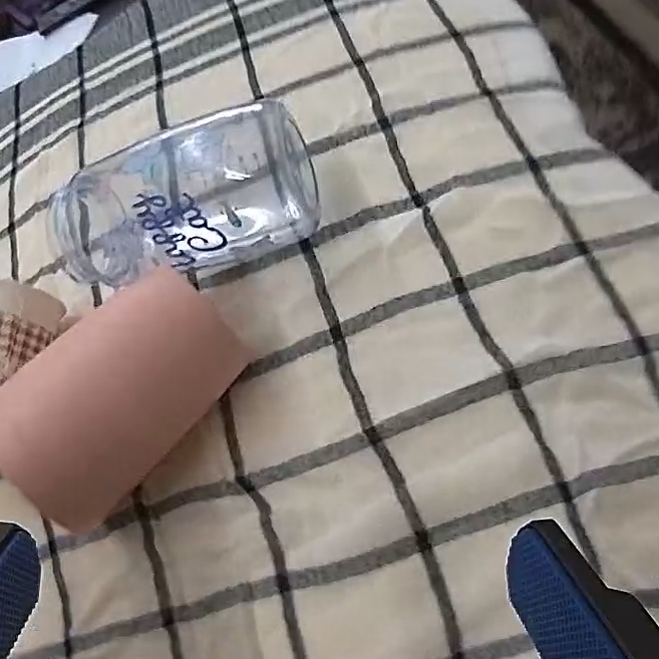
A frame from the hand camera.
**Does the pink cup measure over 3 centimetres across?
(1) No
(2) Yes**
(2) Yes

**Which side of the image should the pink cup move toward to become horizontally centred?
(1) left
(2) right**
(2) right

